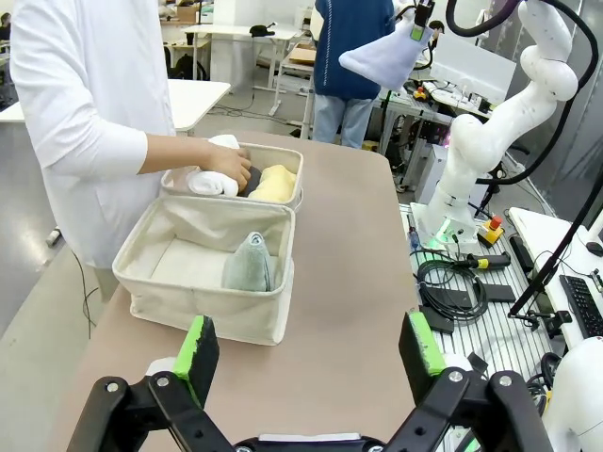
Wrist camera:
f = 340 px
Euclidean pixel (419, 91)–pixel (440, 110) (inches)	9.0
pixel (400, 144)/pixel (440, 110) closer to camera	pixel (440, 110)
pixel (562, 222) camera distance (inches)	46.2
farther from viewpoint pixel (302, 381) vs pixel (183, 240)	pixel (183, 240)
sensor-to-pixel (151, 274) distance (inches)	24.4
